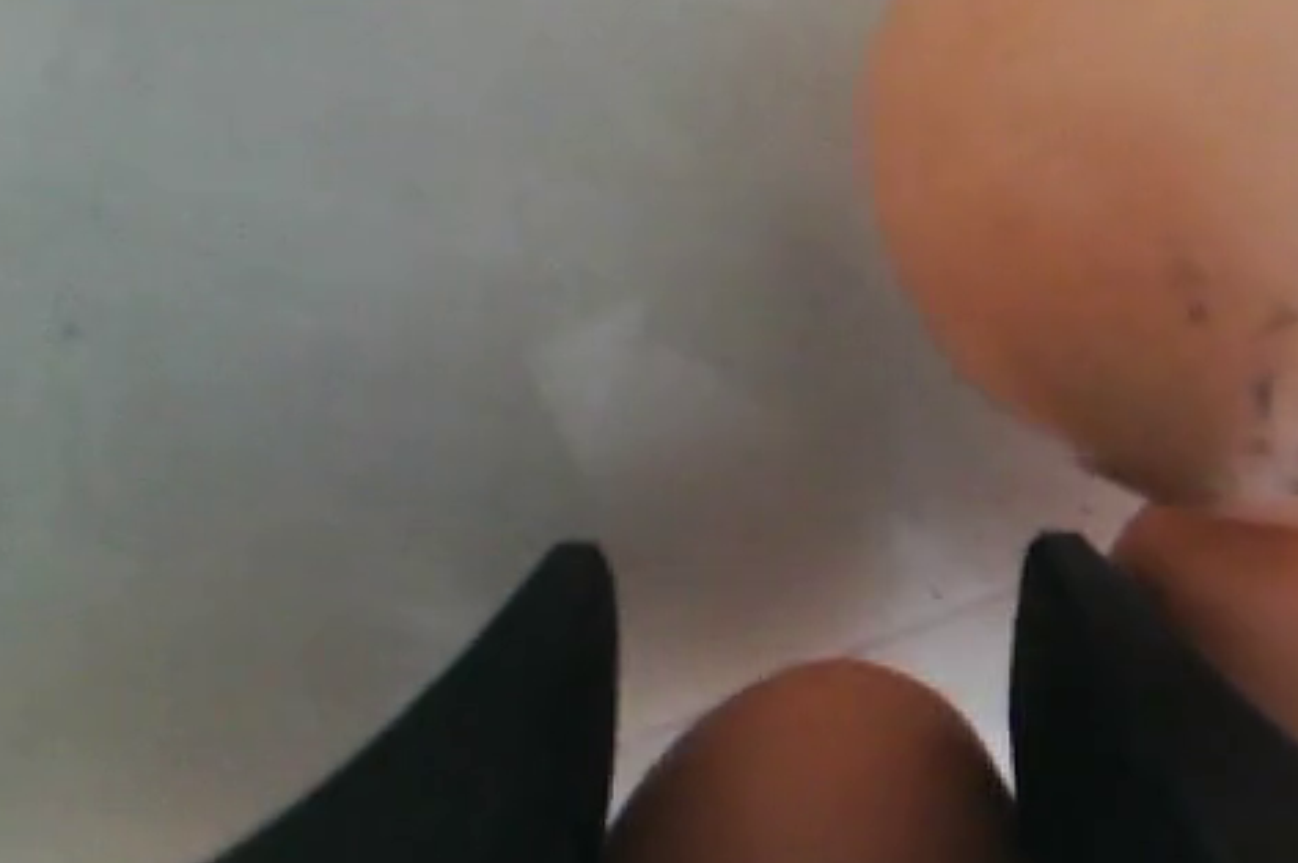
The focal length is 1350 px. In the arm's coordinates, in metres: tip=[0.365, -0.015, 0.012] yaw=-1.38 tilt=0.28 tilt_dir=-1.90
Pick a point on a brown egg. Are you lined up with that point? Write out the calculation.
Brown egg: at (1230, 185)
Going straight down, the gripper lands at: (820, 640)
Offset right in the picture ≈ 0.021 m
Offset up in the picture ≈ 0.050 m
Picture right, in the arm's axes = (cos(yaw), sin(yaw)) = (cos(-1.38), sin(-1.38)) = (0.190, -0.982)
Picture up, in the arm's axes = (-sin(yaw), cos(yaw)) = (0.982, 0.190)
Move = offset right · picture right + offset up · picture up = 0.021 · (0.190, -0.982) + 0.050 · (0.982, 0.190) = (0.053, -0.011) m
New position = tip + move = (0.365, -0.015) + (0.053, -0.011) = (0.418, -0.026) m
Length of the move = √(0.053² + (-0.011)²) = 0.054 m
Lined up (within 0.02 m)? 0.054 ≥ 0.02, so no
